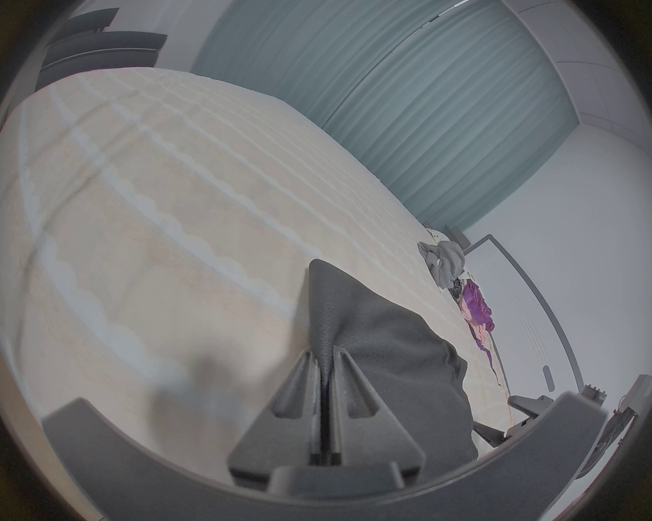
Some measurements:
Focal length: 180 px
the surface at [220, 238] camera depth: 12.3 cm.
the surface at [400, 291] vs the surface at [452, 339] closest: The surface at [400, 291].
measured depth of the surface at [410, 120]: 108.4 cm.
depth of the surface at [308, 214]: 22.3 cm.
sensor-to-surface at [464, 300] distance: 57.4 cm.
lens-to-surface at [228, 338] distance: 8.9 cm.
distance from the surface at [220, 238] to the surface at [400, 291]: 26.3 cm.
